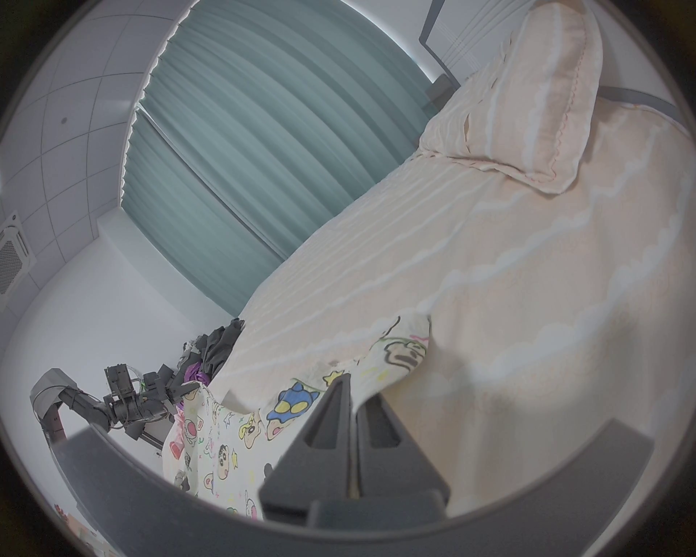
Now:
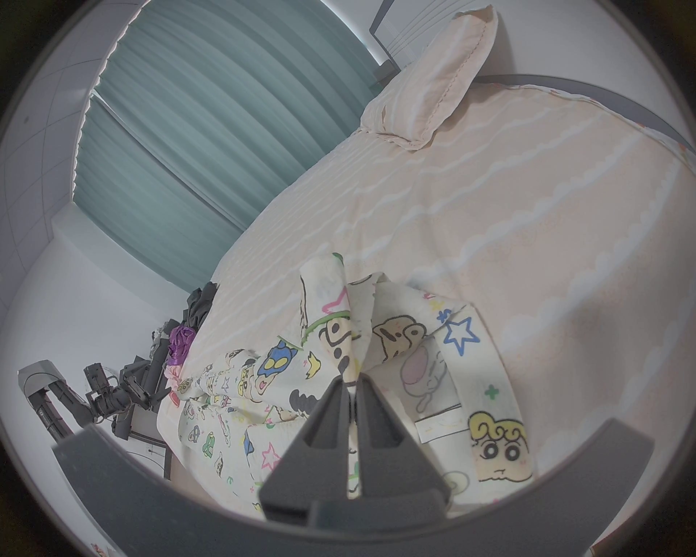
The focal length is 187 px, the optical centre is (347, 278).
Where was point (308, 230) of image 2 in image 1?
[347, 320]
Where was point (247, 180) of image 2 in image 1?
[291, 208]
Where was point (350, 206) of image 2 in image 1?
[436, 307]
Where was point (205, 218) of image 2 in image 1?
[247, 242]
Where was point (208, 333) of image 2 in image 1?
[216, 394]
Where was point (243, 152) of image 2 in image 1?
[287, 179]
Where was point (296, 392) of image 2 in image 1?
out of view
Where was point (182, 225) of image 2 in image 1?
[224, 247]
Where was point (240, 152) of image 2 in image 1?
[284, 178]
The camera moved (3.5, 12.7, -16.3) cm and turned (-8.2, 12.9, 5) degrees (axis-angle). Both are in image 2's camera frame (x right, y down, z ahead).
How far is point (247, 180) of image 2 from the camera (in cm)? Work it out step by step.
In image 1: (291, 208)
Lens distortion: too large to triangulate
Estimated depth ≈ 133.9 cm
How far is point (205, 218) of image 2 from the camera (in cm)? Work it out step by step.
In image 1: (247, 242)
Lens distortion: too large to triangulate
Estimated depth ≈ 149.7 cm
